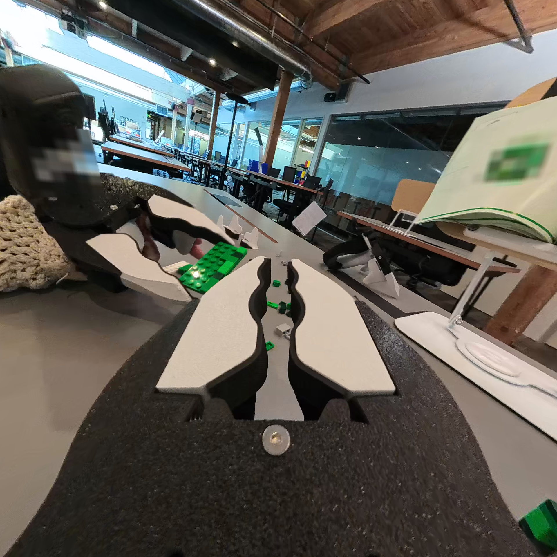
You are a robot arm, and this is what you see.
The estimated depth of the surface at 490,117 from the camera is 36 cm.
The photo places the surface at 356,82 at a depth of 471 cm.
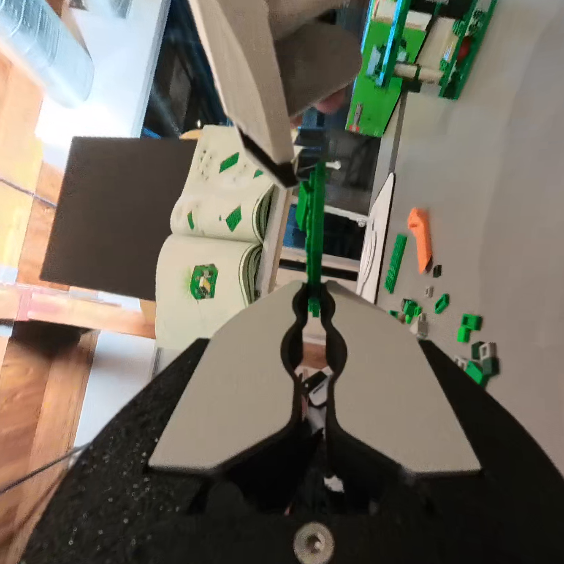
The estimated depth of the surface at 280,119 from the camera is 10 cm.
The photo places the surface at 231,484 at a depth of 6 cm.
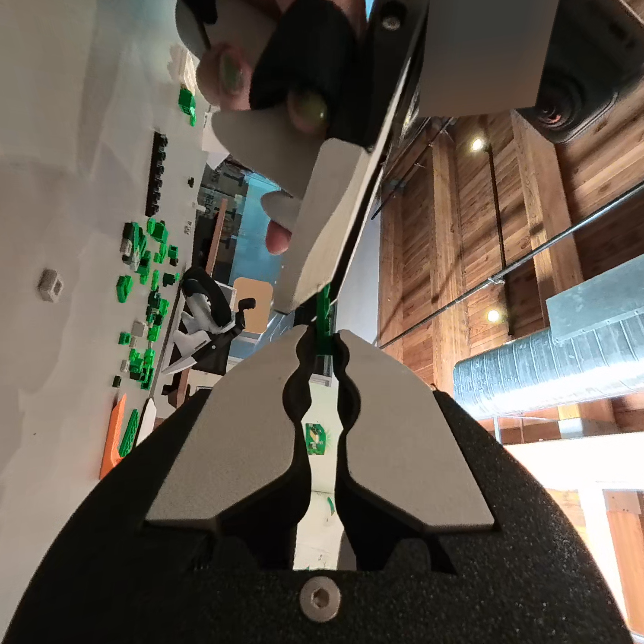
The estimated depth of the surface at 556,227 from the camera is 288 cm.
The photo places the surface at 94,302 at a depth of 17 cm.
